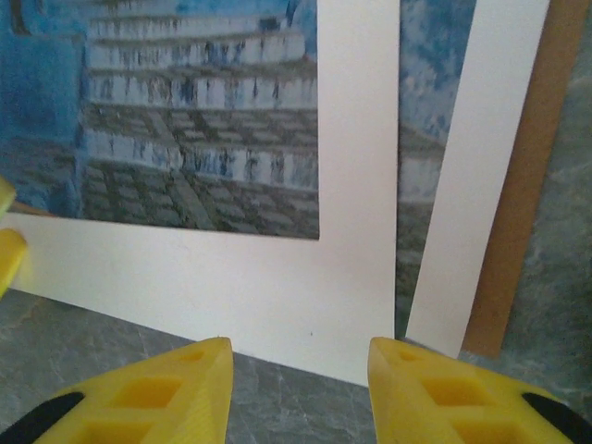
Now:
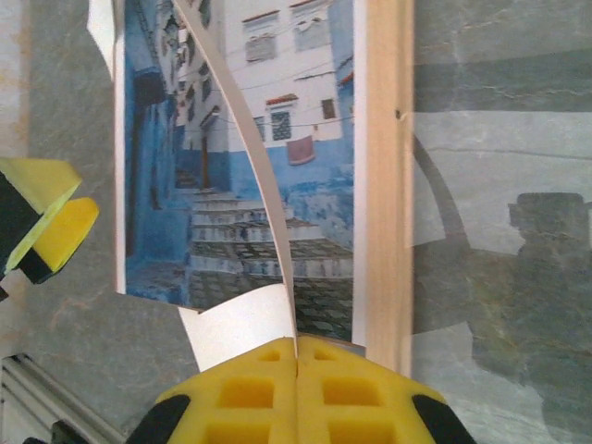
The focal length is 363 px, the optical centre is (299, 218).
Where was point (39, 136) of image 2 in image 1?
out of view
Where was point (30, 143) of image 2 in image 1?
out of view
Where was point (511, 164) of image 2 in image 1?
out of view
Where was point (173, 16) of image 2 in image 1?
out of view
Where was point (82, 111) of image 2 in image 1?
out of view
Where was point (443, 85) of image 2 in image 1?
out of view
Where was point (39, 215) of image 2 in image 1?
out of view
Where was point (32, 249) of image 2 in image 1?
out of view
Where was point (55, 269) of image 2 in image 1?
out of view
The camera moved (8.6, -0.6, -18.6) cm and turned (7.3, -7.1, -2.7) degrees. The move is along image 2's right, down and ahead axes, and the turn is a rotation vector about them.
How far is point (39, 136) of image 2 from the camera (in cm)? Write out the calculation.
In image 1: out of view, so can't triangulate
Estimated depth ≈ 51.7 cm
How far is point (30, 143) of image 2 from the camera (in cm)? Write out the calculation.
In image 1: out of view, so can't triangulate
Estimated depth ≈ 53.5 cm
